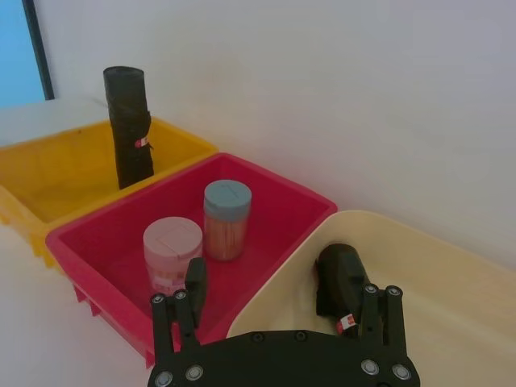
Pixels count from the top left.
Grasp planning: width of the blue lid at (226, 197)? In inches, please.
1.8 in

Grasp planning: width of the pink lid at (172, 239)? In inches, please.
1.9 in

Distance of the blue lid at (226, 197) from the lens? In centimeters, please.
32.9 cm

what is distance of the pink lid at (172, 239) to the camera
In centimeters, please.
26.8 cm

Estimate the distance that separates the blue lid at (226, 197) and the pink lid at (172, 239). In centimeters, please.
8.1 cm

